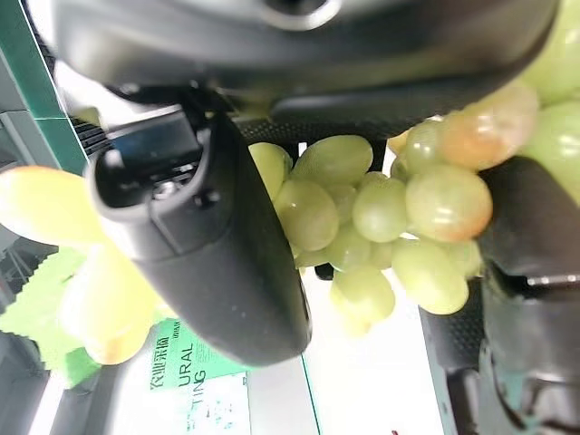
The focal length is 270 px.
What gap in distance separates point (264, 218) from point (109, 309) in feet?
0.170

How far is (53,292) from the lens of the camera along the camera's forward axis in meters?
0.092

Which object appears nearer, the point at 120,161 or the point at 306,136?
the point at 120,161

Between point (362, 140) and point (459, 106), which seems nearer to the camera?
point (459, 106)

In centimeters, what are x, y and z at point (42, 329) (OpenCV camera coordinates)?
(-8.1, 3.4, 8.9)

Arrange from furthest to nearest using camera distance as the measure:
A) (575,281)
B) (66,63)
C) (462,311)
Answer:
(462,311), (575,281), (66,63)

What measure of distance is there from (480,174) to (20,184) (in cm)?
13.3

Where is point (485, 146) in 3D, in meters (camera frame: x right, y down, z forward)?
(0.056, -0.023, 0.077)

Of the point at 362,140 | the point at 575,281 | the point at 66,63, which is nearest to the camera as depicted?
the point at 66,63

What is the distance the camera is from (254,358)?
0.284 feet

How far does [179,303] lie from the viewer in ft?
0.219

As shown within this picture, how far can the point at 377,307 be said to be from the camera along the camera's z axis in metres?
0.115

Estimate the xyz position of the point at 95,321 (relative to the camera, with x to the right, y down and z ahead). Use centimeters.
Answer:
(-5.4, 2.7, 7.6)

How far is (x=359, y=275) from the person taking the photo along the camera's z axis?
112mm

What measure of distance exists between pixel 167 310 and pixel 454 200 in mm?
96

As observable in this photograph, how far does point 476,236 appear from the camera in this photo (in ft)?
0.293

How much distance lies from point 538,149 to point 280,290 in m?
0.088

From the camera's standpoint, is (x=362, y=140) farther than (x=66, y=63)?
Yes

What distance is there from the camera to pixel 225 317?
0.072 meters

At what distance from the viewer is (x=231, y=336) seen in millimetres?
78

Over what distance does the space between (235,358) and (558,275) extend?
0.091m

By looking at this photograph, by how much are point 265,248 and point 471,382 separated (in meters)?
0.123

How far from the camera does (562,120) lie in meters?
0.080
